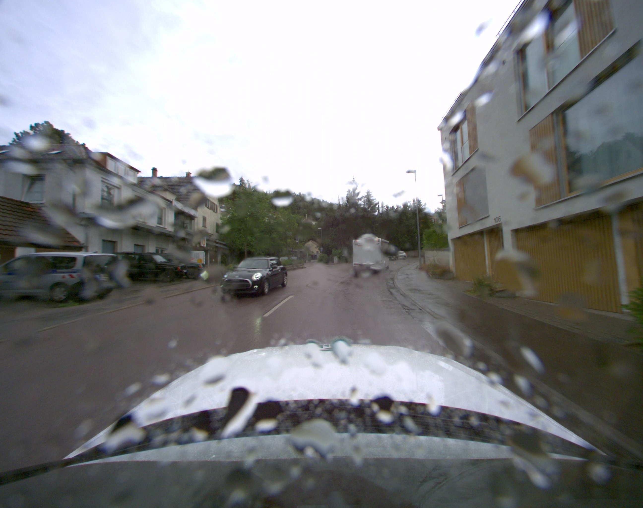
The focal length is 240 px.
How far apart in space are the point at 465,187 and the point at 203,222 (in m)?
32.6

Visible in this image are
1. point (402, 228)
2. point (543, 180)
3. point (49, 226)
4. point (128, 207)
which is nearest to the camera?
point (543, 180)

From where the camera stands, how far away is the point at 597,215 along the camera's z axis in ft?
18.3

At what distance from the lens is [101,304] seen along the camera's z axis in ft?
29.6

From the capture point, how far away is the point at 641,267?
4.85 m

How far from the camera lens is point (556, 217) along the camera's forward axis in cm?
634

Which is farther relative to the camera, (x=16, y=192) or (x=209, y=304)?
(x=16, y=192)

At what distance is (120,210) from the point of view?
16.5 m

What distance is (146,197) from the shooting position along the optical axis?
19.3 metres

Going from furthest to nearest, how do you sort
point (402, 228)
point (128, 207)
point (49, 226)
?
point (402, 228), point (128, 207), point (49, 226)

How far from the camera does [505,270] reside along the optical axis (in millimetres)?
9394

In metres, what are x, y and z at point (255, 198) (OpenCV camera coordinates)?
(-4.89, -3.73, 16.74)

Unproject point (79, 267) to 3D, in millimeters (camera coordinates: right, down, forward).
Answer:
(-8563, 495, 8355)

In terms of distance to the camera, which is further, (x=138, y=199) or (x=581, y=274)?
(x=138, y=199)

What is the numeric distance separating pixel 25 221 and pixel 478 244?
22.1 m

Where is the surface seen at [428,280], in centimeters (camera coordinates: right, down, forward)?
(532, 145, 1248)

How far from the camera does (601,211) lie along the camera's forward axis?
18.1ft

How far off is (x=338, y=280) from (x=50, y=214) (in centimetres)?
1602

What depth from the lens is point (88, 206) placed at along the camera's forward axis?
14.3 meters

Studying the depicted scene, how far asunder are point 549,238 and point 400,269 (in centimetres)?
1387

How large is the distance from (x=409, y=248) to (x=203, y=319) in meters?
50.8

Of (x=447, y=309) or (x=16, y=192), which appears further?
(x=16, y=192)

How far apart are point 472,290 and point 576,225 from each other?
339 cm
